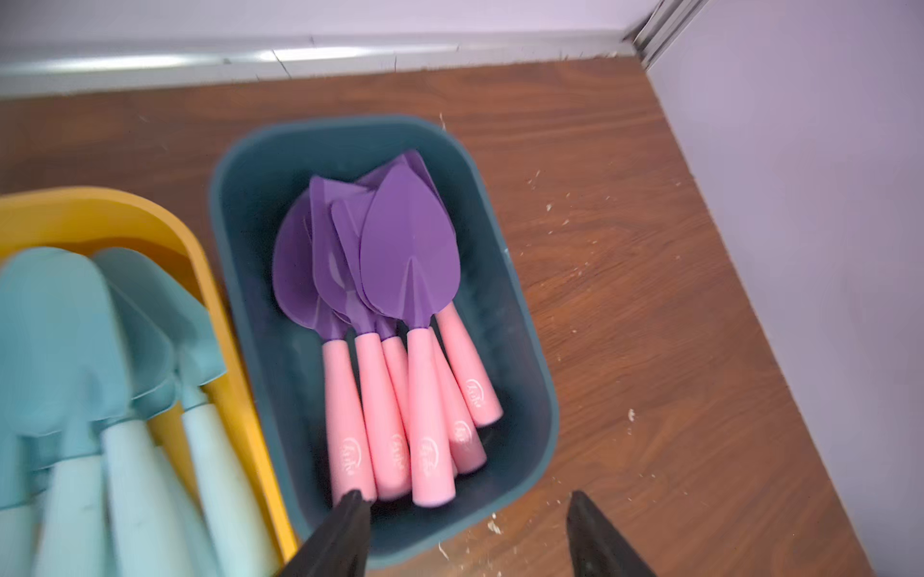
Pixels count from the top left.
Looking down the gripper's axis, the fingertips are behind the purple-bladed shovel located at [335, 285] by 14.3 cm.
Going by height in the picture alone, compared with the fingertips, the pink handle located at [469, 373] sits higher.
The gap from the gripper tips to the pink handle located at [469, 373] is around 15.0 cm.
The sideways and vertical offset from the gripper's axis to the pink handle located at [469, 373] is 0.6 cm right and 6.2 cm down.
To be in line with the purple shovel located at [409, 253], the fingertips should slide 3.9 cm left.
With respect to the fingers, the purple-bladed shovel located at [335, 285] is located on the left.
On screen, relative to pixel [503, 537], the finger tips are higher.
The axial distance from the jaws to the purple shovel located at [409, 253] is 16.6 cm.
